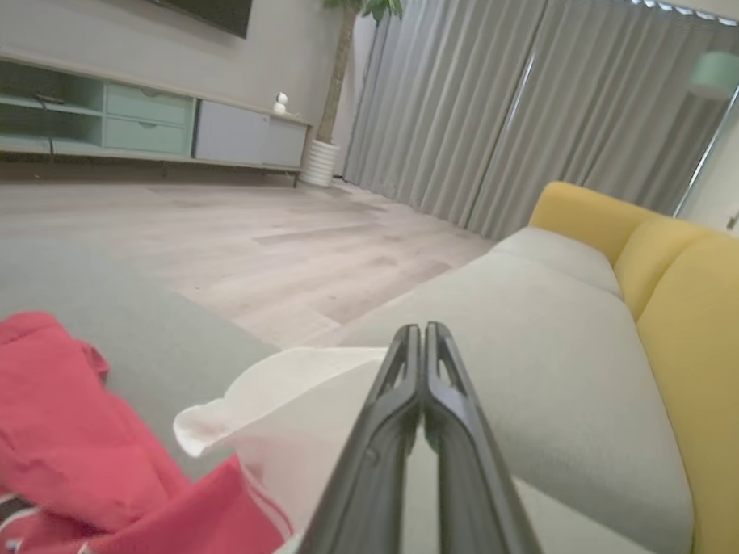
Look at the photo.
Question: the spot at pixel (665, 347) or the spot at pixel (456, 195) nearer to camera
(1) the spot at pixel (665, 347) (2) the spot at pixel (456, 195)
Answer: (1)

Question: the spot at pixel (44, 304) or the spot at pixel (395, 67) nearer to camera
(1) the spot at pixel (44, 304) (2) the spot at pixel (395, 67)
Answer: (1)

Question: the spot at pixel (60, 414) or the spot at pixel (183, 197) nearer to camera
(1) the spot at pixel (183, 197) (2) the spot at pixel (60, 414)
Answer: (2)

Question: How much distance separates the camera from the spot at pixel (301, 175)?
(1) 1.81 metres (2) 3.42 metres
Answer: (2)

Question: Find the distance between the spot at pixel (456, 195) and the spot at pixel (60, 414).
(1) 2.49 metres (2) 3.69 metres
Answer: (2)

